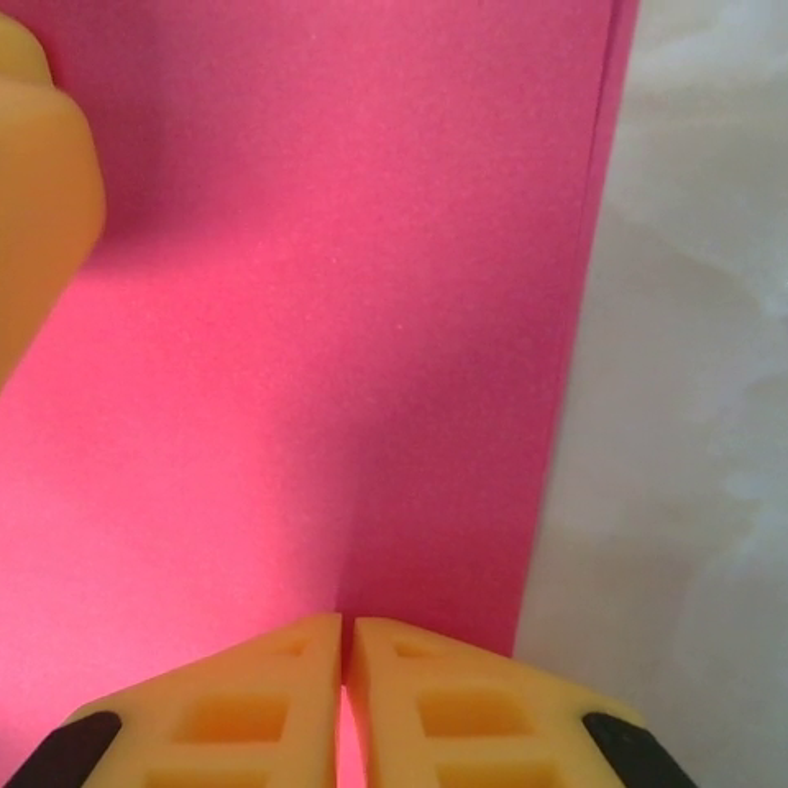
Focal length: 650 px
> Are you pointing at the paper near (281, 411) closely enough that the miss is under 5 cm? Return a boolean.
True
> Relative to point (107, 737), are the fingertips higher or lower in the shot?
Higher.
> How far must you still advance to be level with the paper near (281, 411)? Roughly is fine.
0.01 m.
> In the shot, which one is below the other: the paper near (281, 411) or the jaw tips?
The jaw tips.
